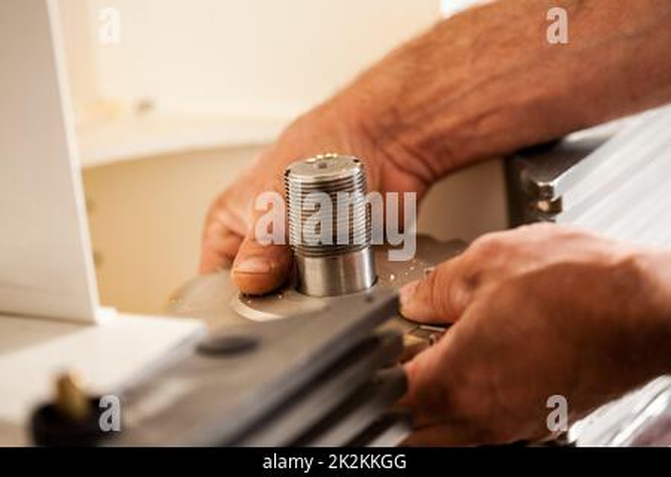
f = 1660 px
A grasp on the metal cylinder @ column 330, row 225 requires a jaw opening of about 3.6 cm.
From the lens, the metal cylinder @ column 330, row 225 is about 74.7 cm away.
